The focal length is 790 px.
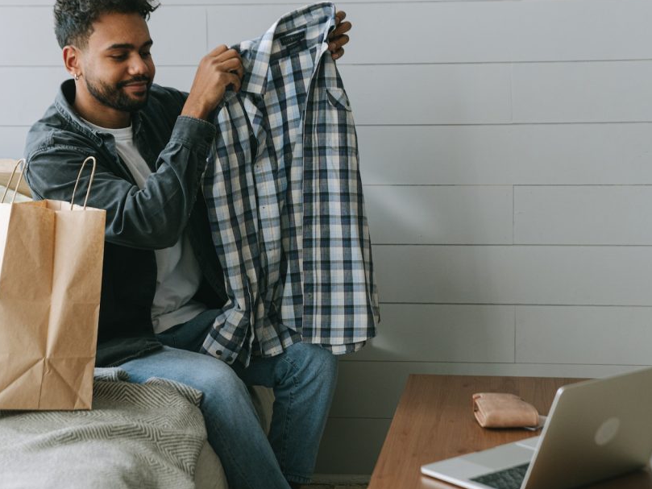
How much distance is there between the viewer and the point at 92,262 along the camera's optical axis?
1417 millimetres

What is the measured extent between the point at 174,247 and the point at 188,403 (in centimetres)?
49

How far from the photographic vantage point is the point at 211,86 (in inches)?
68.8

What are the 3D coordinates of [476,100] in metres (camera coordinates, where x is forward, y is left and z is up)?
(2.18, -0.41, 0.40)

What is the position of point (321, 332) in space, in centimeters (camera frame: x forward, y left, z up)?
(185, 1, -20)

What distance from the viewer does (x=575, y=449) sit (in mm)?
1034

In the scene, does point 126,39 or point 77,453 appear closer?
point 77,453

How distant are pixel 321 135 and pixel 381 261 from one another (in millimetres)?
535

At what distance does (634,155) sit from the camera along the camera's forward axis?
2.14 m

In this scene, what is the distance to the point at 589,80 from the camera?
7.00 ft

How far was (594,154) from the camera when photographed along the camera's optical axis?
7.06ft

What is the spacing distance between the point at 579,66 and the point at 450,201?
1.64 feet

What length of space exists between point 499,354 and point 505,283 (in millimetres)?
207

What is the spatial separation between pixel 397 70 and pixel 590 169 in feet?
1.95

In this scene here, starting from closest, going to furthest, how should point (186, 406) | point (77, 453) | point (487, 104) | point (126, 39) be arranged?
point (77, 453), point (186, 406), point (126, 39), point (487, 104)

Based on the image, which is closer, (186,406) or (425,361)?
(186,406)

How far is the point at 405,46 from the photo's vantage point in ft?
7.16

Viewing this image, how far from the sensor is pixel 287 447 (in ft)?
6.09

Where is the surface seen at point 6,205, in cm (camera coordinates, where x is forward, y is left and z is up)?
(137, 55, 7)

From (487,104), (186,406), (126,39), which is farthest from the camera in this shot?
(487,104)

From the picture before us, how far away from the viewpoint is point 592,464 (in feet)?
3.59

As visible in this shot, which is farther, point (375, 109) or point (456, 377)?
point (375, 109)

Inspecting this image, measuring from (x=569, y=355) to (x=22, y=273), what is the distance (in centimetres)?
150
